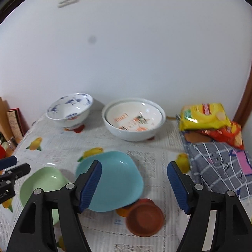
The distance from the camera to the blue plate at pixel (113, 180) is 25.9 cm.
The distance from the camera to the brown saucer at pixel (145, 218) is 18.1 cm.
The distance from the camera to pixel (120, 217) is 19.2 cm.
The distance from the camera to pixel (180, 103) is 44.9 cm.
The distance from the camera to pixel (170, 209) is 20.1 cm.
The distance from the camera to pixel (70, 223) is 4.0 cm.
